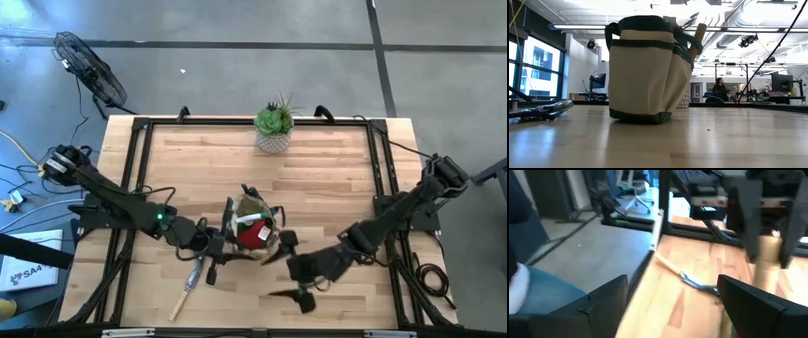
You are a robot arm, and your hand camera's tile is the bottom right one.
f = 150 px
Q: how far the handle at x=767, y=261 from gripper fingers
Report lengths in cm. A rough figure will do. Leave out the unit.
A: 9
